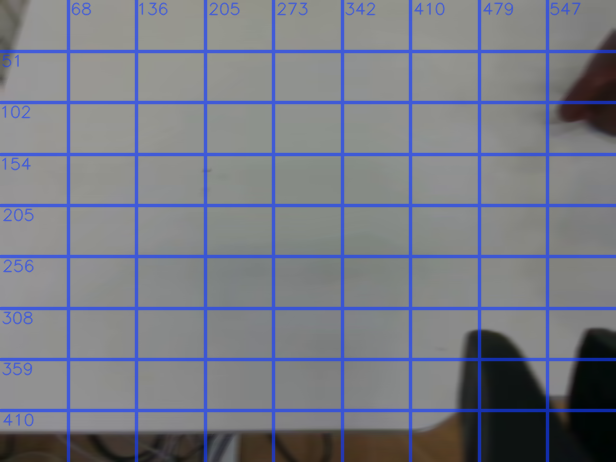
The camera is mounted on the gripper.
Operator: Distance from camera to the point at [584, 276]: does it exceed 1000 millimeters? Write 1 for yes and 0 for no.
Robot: 0
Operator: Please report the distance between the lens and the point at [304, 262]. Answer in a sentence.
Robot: The point at [304, 262] sits about 511 millimeters away.
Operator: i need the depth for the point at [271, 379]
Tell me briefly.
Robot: About 467 millimeters.
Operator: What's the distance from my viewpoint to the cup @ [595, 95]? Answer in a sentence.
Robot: It's about 521 millimeters away.
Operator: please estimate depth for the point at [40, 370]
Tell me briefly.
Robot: Maybe 477 millimeters.
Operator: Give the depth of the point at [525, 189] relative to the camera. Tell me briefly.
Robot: Looks like 536 millimeters.
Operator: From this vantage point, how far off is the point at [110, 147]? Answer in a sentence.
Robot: It's about 572 millimeters away.
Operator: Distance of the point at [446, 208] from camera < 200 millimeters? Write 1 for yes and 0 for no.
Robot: 0
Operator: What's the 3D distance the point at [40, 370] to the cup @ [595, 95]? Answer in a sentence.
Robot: They're about 520 millimeters apart.
